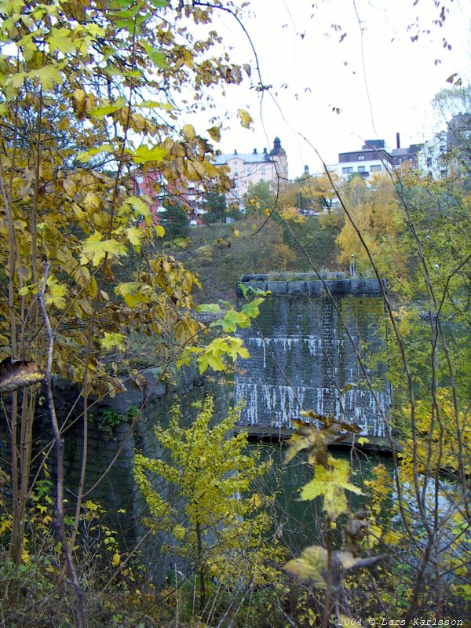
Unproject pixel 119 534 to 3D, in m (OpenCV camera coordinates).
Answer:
(-1.34, 2.54, 5.57)

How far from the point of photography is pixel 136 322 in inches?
116

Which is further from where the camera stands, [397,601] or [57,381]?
[57,381]

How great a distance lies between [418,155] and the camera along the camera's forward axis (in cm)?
1215

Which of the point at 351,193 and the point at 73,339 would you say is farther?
the point at 351,193

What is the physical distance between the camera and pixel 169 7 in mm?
3619

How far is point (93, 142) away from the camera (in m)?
3.29

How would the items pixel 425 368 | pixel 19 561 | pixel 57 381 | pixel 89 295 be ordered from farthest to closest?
1. pixel 425 368
2. pixel 57 381
3. pixel 89 295
4. pixel 19 561

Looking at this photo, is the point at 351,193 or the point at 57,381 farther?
the point at 351,193

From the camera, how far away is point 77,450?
573 centimetres

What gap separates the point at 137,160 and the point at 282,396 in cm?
1398

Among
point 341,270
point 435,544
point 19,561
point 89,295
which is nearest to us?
point 435,544

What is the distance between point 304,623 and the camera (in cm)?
307

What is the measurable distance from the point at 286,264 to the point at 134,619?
82.5 ft

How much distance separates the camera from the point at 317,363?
1459 centimetres

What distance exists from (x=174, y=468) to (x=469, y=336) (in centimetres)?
557

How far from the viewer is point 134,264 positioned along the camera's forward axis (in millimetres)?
11820

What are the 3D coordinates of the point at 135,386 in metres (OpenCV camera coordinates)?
(-0.74, 0.54, 3.58)

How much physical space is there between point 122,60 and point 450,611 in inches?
141

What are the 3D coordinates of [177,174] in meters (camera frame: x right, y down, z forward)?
(-0.29, -0.70, 2.42)

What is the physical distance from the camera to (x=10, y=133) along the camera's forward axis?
341 centimetres

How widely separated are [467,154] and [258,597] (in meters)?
8.24

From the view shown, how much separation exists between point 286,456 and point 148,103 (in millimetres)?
1096
